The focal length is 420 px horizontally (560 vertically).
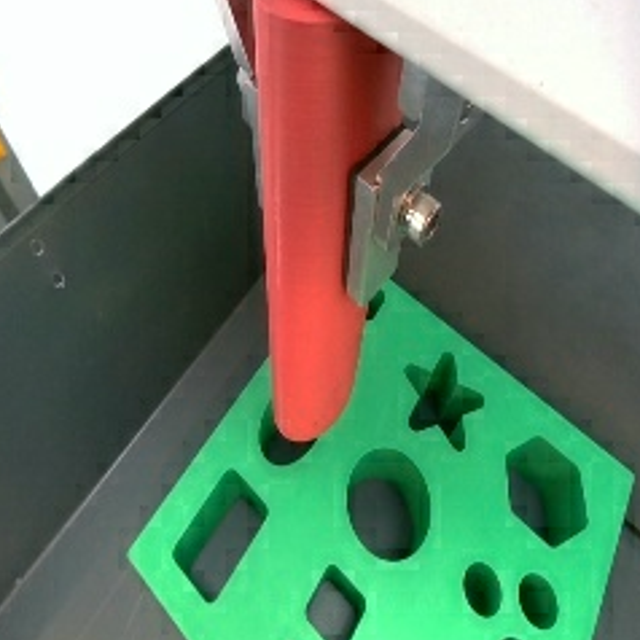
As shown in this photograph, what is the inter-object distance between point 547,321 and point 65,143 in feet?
1.631

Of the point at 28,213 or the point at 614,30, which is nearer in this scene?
the point at 614,30

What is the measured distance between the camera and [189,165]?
29.9 cm

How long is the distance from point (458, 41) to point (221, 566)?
290 millimetres

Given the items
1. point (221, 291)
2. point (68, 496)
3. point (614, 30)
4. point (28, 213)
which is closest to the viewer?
point (614, 30)

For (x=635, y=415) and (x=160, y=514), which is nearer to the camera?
(x=160, y=514)

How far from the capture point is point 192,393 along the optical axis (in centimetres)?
34.2

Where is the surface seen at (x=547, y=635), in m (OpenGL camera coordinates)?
(0.127, -0.133, -0.239)

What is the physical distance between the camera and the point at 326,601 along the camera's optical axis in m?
0.281

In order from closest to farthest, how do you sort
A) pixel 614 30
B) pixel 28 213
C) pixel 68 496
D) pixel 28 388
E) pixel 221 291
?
pixel 614 30 → pixel 28 213 → pixel 28 388 → pixel 68 496 → pixel 221 291

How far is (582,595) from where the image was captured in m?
0.249

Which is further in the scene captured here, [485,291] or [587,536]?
[485,291]

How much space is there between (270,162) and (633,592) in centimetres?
34.1

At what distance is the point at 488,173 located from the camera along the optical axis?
12.71 inches

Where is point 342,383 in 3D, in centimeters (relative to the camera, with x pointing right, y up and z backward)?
(1.0, -2.1, -18.4)

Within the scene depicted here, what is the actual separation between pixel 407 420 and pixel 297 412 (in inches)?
4.95

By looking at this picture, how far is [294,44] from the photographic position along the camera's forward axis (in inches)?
3.68

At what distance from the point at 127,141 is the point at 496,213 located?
0.872 feet

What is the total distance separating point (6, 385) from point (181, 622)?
146 millimetres

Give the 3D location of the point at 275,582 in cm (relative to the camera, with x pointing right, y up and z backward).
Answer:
(-2.6, -11.4, -24.3)

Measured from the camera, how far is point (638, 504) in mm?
306

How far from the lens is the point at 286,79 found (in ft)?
0.326

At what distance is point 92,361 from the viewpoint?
0.920ft
